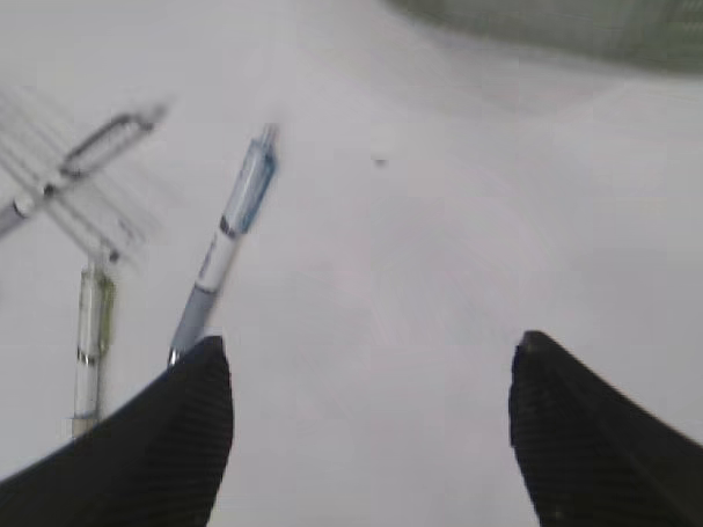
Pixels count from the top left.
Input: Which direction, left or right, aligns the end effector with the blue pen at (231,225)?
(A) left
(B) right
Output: A
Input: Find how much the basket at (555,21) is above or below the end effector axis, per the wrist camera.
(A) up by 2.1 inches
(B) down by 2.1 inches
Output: A
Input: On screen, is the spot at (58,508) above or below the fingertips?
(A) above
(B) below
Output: B
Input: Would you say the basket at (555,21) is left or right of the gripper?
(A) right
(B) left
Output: A
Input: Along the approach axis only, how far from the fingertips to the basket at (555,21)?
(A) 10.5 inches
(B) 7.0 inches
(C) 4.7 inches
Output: B
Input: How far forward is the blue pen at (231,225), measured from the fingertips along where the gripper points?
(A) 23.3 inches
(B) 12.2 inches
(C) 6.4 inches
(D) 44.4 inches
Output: C
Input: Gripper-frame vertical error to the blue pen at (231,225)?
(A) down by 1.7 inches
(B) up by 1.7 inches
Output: A
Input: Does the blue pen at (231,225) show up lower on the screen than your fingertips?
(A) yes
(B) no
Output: B
